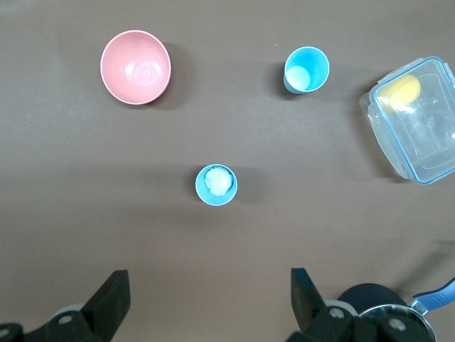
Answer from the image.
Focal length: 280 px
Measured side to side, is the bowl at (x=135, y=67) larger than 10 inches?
no

